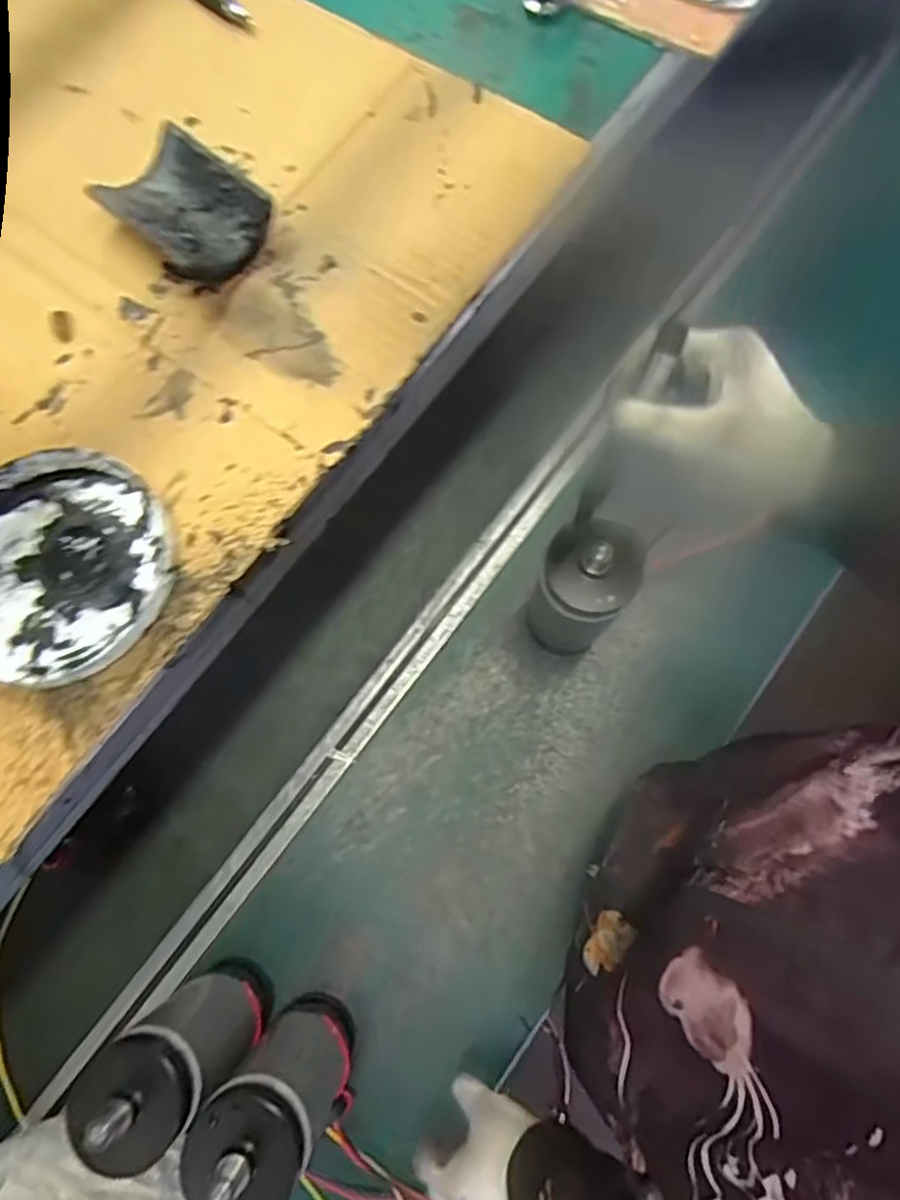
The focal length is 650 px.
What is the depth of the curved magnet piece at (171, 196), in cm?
38.0
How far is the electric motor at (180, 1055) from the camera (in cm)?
54.2
